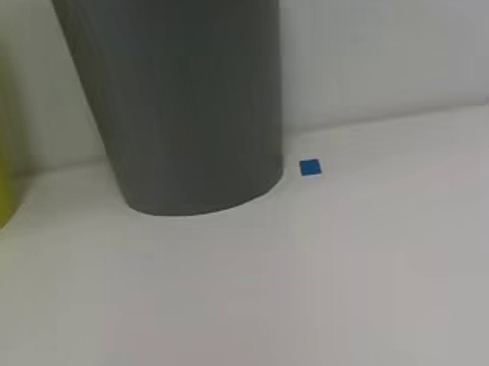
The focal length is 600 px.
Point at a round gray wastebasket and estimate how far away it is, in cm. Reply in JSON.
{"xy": [178, 54], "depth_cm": 45.2}
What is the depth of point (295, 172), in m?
0.58
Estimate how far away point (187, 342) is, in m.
0.37
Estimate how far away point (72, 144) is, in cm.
67.2
